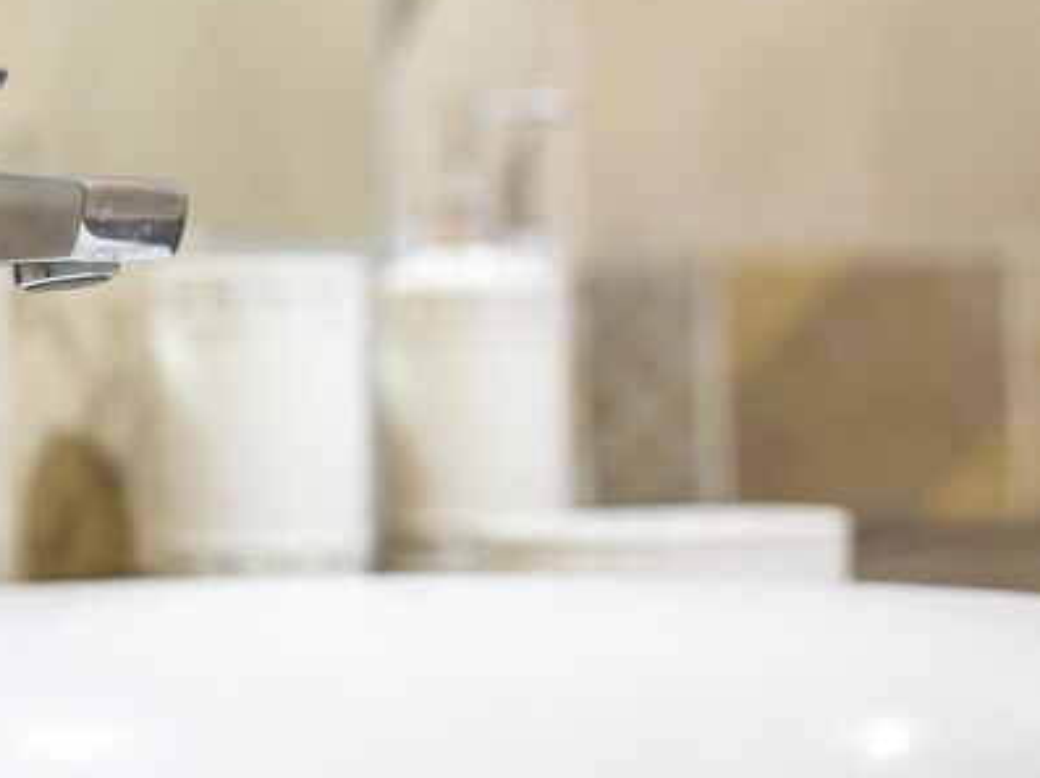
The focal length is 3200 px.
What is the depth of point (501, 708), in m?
0.72
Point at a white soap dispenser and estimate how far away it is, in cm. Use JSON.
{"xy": [478, 352], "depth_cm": 103.9}
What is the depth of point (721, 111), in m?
1.33
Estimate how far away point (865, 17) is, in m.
1.33
